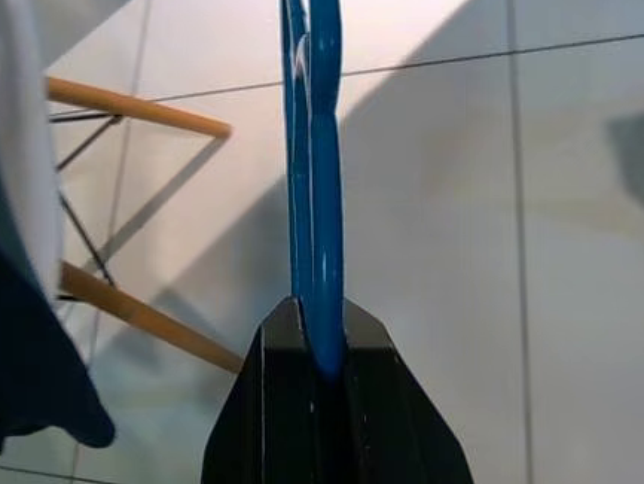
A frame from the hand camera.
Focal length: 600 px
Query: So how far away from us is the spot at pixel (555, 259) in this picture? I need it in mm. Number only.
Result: 710
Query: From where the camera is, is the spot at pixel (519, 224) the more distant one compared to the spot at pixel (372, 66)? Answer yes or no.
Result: no
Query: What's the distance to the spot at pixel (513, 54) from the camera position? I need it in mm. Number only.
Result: 810
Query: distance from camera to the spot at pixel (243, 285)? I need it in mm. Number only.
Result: 815
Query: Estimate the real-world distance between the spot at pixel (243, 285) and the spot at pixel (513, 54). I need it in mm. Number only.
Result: 463
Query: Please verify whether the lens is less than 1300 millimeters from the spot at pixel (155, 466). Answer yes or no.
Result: yes
